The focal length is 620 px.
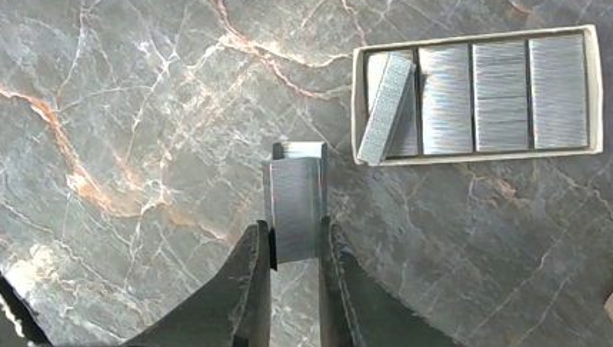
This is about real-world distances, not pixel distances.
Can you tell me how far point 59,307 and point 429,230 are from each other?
0.119 m

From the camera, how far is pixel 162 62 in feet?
0.587

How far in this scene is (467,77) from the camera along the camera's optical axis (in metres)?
0.151

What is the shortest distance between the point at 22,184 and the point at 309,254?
0.335 ft

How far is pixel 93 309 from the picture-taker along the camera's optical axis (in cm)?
19.3

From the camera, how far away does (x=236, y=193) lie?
6.99 inches

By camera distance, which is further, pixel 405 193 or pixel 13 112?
pixel 13 112

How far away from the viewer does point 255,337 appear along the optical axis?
8.9cm

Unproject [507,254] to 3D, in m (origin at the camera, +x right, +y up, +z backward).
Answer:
(0.052, -0.021, -0.161)

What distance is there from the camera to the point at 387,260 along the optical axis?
169 millimetres

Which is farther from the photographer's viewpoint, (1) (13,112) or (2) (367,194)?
(1) (13,112)

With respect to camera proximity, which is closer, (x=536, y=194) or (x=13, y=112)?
(x=536, y=194)

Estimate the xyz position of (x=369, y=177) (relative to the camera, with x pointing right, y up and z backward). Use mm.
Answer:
(17, -1, -168)

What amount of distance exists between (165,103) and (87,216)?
0.044m

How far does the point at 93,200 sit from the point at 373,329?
129 millimetres

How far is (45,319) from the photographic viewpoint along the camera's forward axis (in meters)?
0.198

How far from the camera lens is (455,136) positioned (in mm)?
154

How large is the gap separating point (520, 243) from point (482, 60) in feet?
0.158

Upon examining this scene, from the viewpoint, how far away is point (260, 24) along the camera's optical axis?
0.170 metres

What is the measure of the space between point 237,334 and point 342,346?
0.046 feet

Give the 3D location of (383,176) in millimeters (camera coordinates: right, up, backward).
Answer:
(21, -1, -167)
